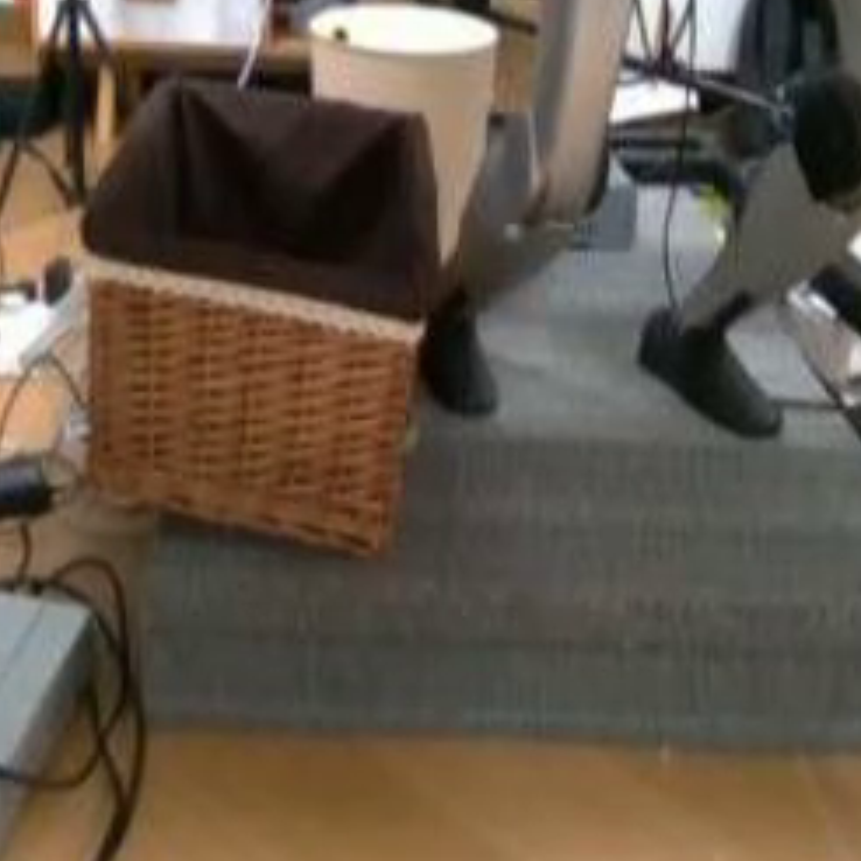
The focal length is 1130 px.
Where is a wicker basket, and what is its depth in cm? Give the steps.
Pixel: (253, 411)
Edge pixels: (93, 377), (405, 439)
Apparent size = sqrt((405 - 93)^2 + (439 - 377)^2) = 318 px
Real size: about 28.7 cm
Depth = focal length * real size / apparent size = 1130 * 28.7 / 318 = 102.0 cm
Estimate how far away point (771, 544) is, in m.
1.096
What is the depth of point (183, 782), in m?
1.000
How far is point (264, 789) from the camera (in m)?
0.997
